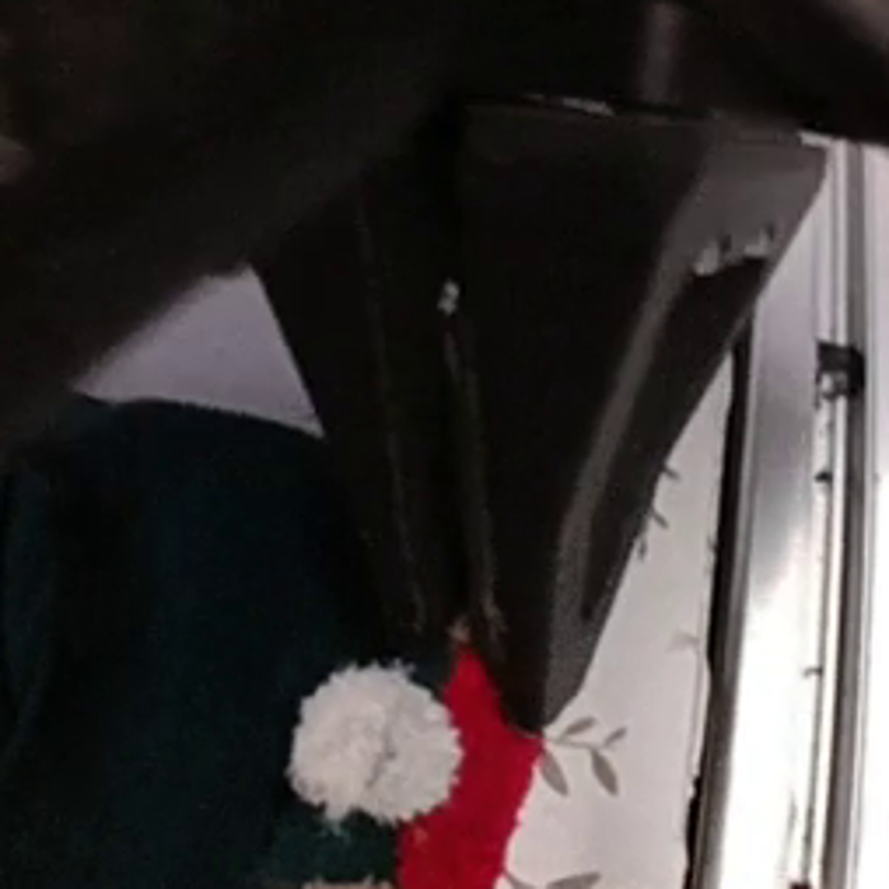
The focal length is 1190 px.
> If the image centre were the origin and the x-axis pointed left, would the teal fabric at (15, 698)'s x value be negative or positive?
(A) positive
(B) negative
A
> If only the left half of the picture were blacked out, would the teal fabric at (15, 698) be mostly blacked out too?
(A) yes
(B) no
A
